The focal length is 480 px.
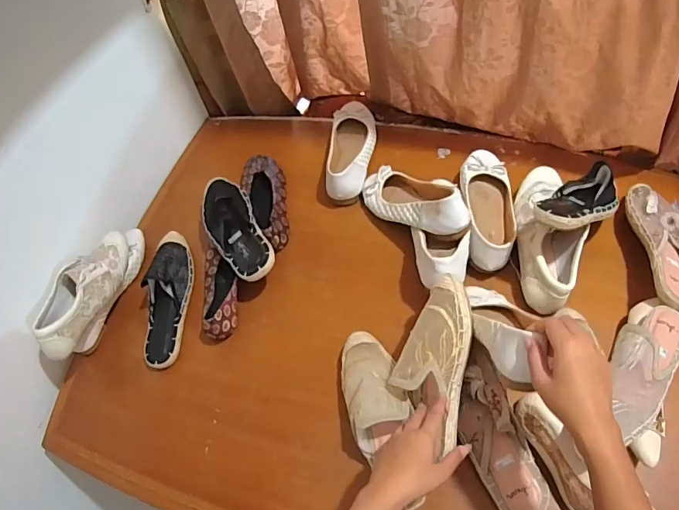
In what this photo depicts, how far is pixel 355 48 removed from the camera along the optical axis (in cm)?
86.3

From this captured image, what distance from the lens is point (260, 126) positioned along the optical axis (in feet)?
3.40

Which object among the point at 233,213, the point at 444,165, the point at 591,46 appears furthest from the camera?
the point at 444,165

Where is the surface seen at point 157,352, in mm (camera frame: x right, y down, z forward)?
(-289, 141, 700)

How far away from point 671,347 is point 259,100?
91.5 centimetres

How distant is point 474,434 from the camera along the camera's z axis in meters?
0.53

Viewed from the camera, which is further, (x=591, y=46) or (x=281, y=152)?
(x=281, y=152)

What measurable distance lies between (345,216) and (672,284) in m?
0.52

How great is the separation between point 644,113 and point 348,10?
0.54 metres

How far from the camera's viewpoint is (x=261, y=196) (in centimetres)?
82.2

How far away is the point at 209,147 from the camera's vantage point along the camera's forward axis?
1000mm

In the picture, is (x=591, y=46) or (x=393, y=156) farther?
(x=393, y=156)

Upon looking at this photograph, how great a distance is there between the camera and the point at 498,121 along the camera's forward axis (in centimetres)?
82.6

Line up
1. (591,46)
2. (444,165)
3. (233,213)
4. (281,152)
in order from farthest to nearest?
(281,152) > (444,165) > (233,213) > (591,46)

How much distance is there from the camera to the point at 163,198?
3.056ft

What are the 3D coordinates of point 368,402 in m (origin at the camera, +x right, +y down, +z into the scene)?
(0.032, 0.172, 0.541)

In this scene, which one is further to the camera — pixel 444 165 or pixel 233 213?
pixel 444 165

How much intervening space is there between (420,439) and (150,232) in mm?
659

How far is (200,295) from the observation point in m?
0.76

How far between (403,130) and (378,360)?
0.51 m

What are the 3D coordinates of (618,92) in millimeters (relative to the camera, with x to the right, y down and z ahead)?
(406, -266, 605)

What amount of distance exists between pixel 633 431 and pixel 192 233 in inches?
29.98

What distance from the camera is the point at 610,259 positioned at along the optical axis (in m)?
0.68
